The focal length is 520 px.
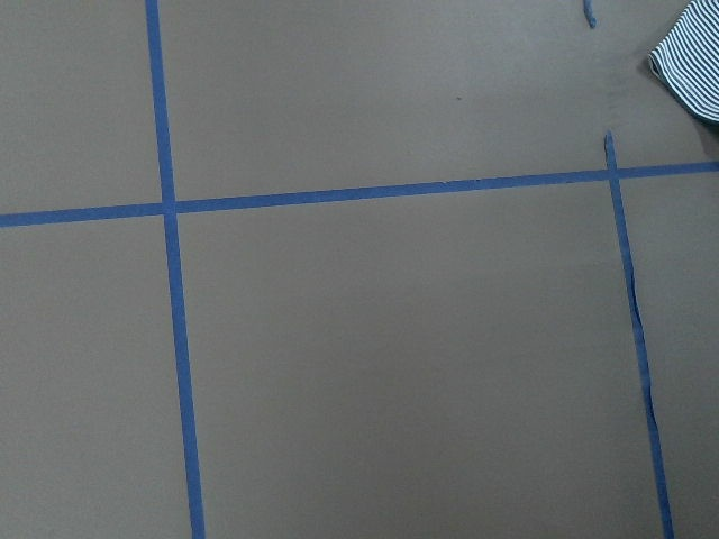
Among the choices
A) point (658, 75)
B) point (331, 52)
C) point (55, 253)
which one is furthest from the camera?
point (658, 75)

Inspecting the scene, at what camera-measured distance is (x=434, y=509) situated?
1.434ft

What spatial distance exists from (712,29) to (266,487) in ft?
2.009

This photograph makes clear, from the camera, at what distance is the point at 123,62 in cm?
42.8

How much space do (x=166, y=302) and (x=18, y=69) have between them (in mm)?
221

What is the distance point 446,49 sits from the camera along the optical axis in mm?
477

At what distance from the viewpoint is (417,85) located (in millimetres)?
469

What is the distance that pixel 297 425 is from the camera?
425mm

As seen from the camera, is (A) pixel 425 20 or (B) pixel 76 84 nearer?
(B) pixel 76 84

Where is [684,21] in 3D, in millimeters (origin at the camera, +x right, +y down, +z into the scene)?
(325, -252, 520)

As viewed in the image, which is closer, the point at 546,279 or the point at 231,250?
the point at 231,250

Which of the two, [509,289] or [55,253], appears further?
[509,289]

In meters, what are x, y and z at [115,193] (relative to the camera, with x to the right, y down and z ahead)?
(-0.196, -0.063, 0.418)

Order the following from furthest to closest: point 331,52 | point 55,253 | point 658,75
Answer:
point 658,75 → point 331,52 → point 55,253

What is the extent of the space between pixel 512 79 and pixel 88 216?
0.389 metres

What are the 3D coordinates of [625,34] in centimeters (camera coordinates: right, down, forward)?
(26.0, -23.4, 51.1)

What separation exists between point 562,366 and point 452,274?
0.130 m

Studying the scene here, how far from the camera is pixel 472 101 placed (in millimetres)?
477

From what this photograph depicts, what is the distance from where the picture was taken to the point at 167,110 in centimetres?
43.1

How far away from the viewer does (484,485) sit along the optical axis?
446mm

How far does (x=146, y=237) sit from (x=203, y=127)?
0.103 metres

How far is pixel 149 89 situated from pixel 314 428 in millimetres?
310

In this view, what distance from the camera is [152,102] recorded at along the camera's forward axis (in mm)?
429
